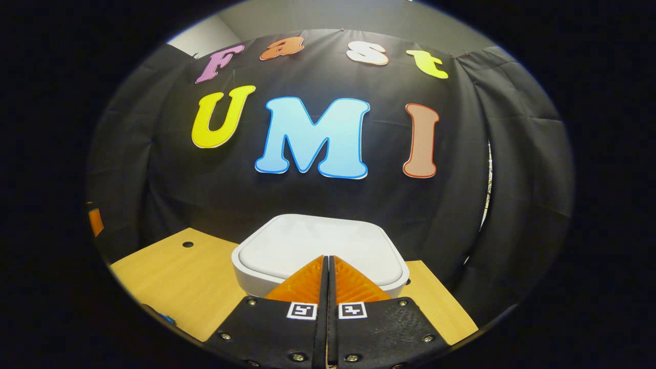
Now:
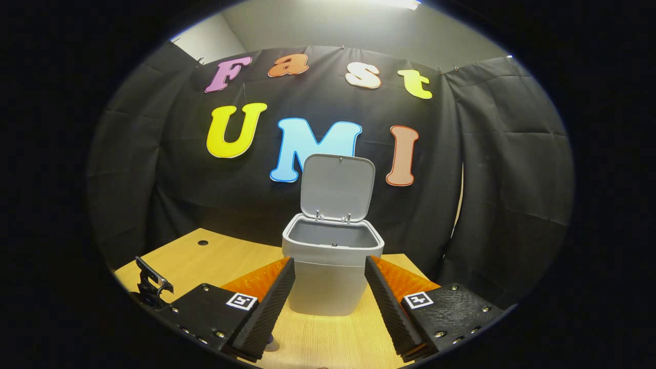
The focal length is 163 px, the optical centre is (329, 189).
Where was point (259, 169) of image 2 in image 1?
[244, 159]
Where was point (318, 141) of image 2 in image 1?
[314, 122]
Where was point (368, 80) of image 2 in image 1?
[373, 57]
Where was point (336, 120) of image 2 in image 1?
[337, 97]
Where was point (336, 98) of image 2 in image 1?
[337, 74]
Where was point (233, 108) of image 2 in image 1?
[220, 94]
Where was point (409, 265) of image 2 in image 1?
[426, 273]
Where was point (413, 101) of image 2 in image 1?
[427, 79]
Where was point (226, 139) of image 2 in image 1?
[211, 127]
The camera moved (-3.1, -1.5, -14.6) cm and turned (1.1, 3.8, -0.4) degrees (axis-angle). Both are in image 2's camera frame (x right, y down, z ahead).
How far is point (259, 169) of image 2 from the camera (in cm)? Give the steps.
Same point in image 1: (244, 159)
Lens distortion: too large to triangulate
Depth by eye ≈ 61.9 cm
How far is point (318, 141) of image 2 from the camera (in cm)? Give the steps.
Same point in image 1: (314, 122)
Lens distortion: too large to triangulate
Depth by eye ≈ 60.8 cm
